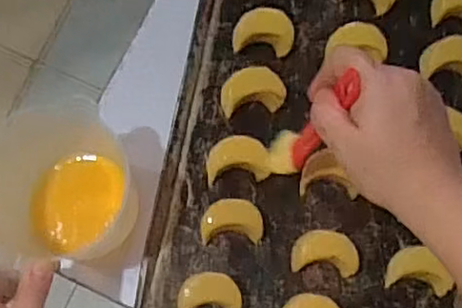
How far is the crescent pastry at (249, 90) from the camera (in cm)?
63.5
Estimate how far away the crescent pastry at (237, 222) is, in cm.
61.6
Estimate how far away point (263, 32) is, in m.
0.63
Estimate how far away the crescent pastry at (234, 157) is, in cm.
62.1
